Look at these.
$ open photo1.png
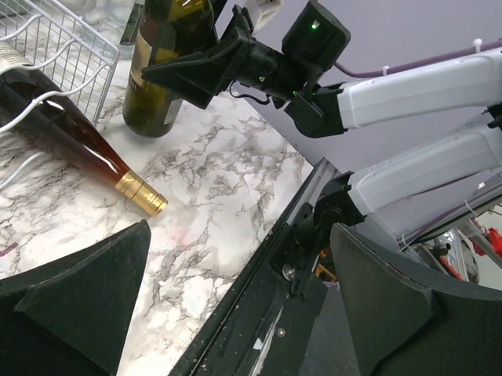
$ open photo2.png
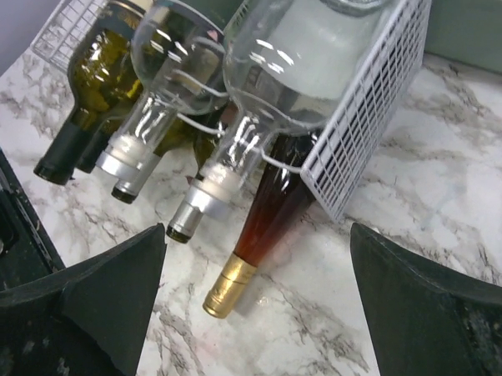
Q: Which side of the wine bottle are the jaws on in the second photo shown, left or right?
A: right
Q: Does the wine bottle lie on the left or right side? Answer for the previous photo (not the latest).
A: left
